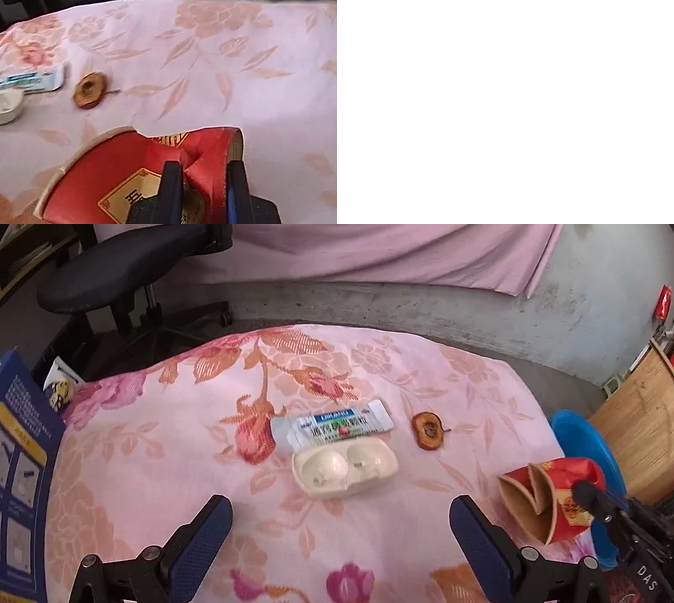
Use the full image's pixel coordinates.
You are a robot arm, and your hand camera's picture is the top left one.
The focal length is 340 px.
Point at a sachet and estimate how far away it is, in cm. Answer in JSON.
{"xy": [25, 80], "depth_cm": 24.4}
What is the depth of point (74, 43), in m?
0.267
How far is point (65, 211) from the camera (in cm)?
11.8
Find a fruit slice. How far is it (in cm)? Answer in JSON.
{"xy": [89, 91], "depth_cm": 22.7}
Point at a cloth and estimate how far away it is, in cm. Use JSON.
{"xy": [290, 80], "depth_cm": 19.6}
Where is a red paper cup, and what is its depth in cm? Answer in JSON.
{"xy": [119, 191], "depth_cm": 12.4}
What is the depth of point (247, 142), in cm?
17.1
